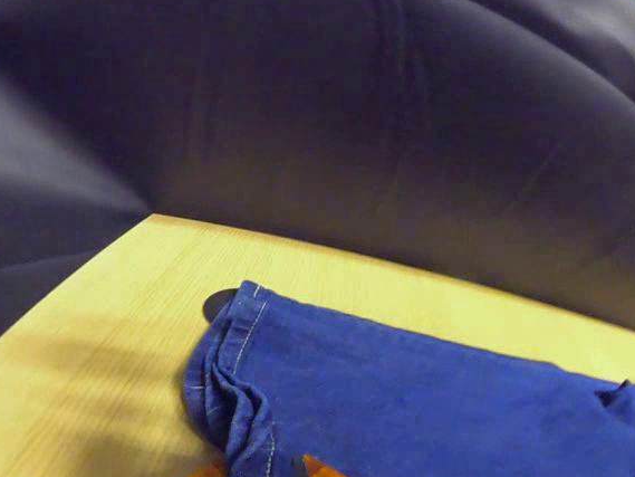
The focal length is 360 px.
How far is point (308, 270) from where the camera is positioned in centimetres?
34.1

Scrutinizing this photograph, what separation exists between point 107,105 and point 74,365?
261mm

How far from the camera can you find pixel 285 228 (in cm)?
37.4

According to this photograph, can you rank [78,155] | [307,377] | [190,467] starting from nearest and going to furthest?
[190,467]
[307,377]
[78,155]

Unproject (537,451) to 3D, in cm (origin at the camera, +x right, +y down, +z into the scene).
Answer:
(16.9, 15.8, 17.8)

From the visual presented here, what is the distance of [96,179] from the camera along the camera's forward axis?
0.332 meters

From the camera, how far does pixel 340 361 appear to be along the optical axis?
0.760ft

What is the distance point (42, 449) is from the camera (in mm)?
119

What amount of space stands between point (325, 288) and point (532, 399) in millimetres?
217

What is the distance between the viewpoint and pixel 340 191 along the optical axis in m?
0.328

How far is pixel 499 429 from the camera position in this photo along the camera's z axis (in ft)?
0.644

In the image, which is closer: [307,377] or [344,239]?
[307,377]

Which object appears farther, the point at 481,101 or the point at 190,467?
the point at 481,101

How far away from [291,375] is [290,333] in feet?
0.127

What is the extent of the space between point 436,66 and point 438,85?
0.018 meters

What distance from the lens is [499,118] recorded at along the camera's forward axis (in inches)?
9.66

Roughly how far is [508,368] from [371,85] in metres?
0.277

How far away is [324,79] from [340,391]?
251mm

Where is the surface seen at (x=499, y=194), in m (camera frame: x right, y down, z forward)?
(0.165, -0.052, 0.294)

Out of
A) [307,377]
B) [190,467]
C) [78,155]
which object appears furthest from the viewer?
[78,155]

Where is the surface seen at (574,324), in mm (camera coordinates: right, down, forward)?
(336, 101, 362)

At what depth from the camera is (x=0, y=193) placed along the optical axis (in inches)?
10.81

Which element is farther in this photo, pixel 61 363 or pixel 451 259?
pixel 451 259
